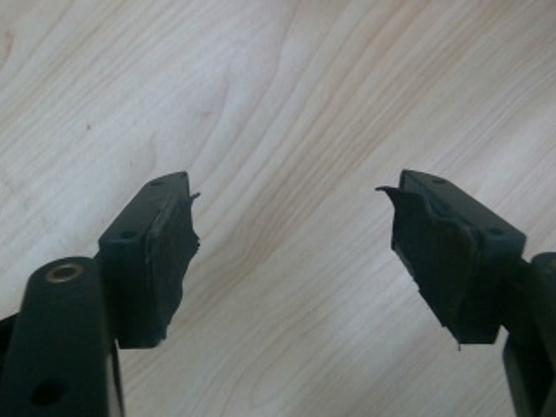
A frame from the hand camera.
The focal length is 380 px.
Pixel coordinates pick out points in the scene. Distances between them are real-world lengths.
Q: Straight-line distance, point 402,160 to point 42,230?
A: 18.5 cm
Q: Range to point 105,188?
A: 18.8 cm
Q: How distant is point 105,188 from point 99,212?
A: 1.3 cm
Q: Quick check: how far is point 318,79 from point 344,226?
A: 7.8 cm
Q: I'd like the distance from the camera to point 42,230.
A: 18.5 cm
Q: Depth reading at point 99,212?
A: 18.7 cm
